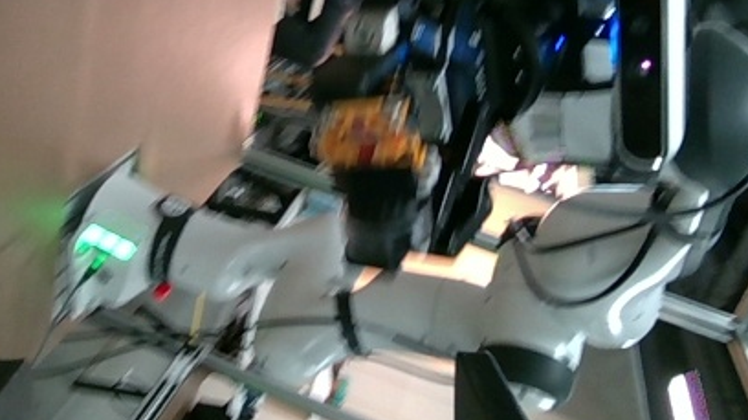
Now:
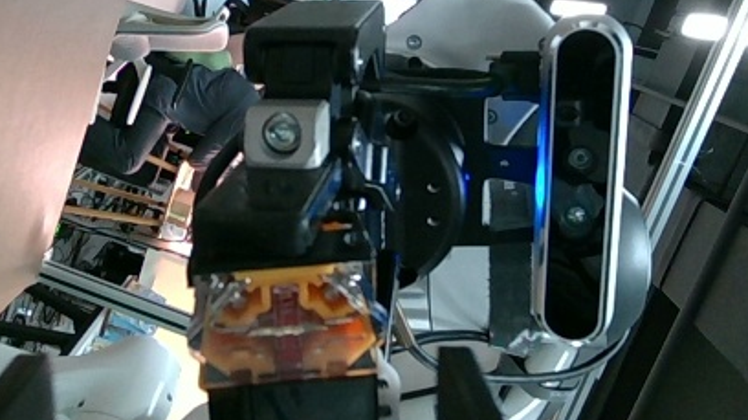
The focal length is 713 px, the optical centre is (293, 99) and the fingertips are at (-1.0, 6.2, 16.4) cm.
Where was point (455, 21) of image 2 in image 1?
out of view
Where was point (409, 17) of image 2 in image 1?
out of view
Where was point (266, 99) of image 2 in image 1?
[363, 6]
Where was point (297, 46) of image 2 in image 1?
out of view
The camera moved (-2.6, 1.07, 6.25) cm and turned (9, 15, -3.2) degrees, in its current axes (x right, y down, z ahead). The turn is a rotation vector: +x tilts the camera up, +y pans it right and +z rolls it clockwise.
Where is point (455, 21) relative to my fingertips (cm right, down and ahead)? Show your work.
Match in image 1: out of view, so can't triangulate
Estimated depth ≈ 27.2 cm
Right of the camera = (x − centre x) × depth / focal length = (455 − 293) × 27.2 / 713 = 6.2 cm
Down from the camera = (y − centre y) × depth / focal length = (21 − 99) × 27.2 / 713 = -3.0 cm
From the fingertips = (right, down, depth) − fingertips = (6.2, -3.0, 27.2) − (-1.0, 6.2, 16.4) = (7.2, -9.2, 10.8) cm
If I closed now, would that point be between the fingertips? no
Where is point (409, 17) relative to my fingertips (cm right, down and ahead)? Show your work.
Match in image 1: out of view, so can't triangulate
Estimated depth ≈ 27.6 cm
Right of the camera = (x − centre x) × depth / focal length = (409 − 293) × 27.6 / 713 = 4.5 cm
Down from the camera = (y − centre y) × depth / focal length = (17 − 99) × 27.6 / 713 = -3.2 cm
From the fingertips = (right, down, depth) − fingertips = (4.5, -3.2, 27.6) − (-1.0, 6.2, 16.4) = (5.5, -9.4, 11.2) cm
If I closed now, would that point be between the fingertips? no
